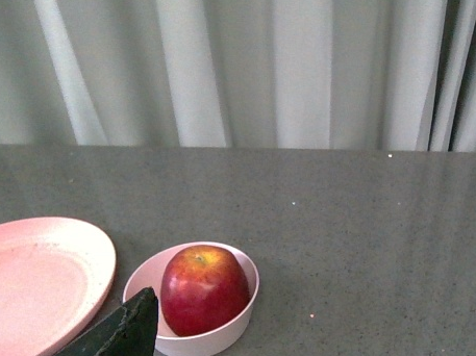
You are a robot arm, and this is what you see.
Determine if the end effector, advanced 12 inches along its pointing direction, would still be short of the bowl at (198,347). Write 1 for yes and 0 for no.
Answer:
0
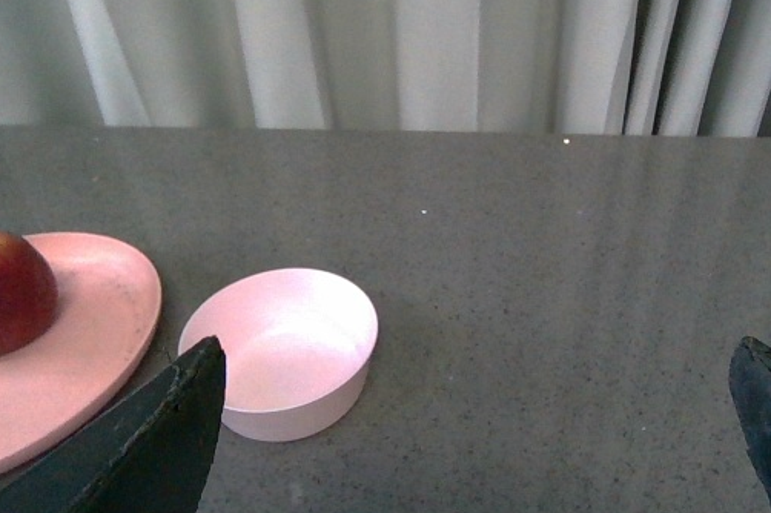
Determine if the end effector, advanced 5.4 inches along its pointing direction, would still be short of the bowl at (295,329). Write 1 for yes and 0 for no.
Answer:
1
